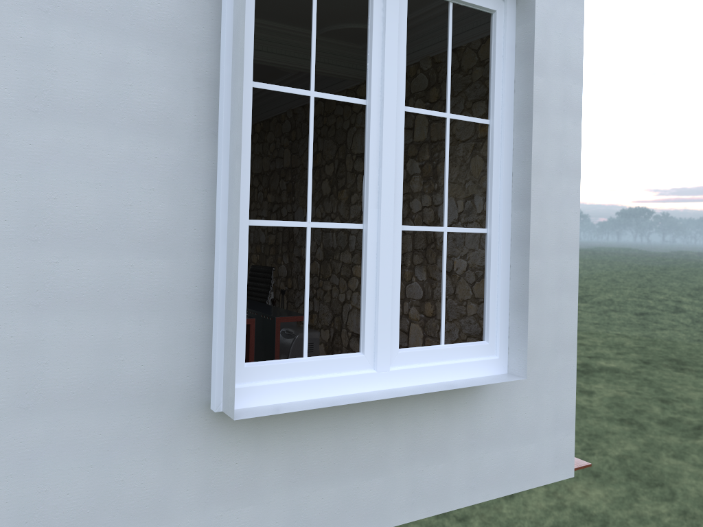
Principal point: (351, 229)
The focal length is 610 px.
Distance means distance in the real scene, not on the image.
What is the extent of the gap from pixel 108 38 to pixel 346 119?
3.77m

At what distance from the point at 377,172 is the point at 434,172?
2.10 m

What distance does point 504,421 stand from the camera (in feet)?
10.7

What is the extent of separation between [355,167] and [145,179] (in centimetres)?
354

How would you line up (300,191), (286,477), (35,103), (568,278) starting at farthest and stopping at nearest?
(300,191)
(568,278)
(286,477)
(35,103)

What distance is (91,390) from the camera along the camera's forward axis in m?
2.19

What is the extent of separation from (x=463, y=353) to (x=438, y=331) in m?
1.68

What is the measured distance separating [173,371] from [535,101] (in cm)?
235

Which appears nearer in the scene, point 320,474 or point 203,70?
point 203,70

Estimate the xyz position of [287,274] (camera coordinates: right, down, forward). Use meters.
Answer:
(-0.73, 0.52, 6.93)

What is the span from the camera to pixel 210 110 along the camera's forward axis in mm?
2414

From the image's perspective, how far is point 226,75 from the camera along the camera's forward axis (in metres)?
2.31

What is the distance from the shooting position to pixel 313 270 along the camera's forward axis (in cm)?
638

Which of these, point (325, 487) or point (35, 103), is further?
point (325, 487)

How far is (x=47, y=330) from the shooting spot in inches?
83.4

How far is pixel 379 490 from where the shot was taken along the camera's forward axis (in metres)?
2.84

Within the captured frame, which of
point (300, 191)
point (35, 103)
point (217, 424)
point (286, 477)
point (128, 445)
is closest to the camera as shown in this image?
point (35, 103)

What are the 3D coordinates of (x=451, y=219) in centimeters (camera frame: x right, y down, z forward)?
(74, -7, 452)

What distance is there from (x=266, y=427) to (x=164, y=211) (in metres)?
0.99

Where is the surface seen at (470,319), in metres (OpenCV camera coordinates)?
(0.85, 0.64, 4.31)

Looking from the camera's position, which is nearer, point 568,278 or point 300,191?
point 568,278

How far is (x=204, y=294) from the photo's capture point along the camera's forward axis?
7.90 feet

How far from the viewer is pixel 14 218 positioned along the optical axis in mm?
2063
